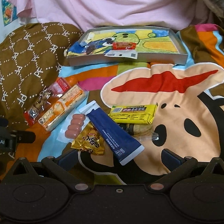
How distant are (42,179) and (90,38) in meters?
0.54

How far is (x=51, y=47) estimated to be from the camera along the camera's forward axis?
0.36 m

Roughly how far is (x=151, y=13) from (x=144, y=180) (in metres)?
0.58

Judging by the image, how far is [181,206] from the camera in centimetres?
3.6

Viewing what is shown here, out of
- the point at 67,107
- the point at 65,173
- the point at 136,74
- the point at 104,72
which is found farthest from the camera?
the point at 104,72

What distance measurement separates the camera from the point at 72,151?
4.40 inches

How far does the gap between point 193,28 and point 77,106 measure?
442mm

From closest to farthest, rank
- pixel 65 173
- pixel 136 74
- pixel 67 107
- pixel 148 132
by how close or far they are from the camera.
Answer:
pixel 65 173
pixel 148 132
pixel 67 107
pixel 136 74

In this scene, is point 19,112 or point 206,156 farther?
point 19,112

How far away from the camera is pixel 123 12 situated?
0.41 meters

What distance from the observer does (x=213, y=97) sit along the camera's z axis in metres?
0.19

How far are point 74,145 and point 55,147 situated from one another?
0.05 m

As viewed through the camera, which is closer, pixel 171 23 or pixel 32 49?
pixel 32 49

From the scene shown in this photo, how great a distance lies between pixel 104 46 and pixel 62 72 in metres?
0.17

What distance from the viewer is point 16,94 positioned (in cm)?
28.6

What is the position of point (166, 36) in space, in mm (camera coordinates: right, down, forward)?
(214, -311, 421)

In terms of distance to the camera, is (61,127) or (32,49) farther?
(32,49)

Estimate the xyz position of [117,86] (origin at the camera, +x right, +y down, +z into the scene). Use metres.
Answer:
(0.012, -0.063, 0.310)

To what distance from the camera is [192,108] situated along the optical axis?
22.5 centimetres

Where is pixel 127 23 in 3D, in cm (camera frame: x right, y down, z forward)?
(5.7, -36.6, 43.5)

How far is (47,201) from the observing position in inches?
1.57

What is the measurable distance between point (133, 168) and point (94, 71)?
10.59 inches

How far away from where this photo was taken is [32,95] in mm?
308
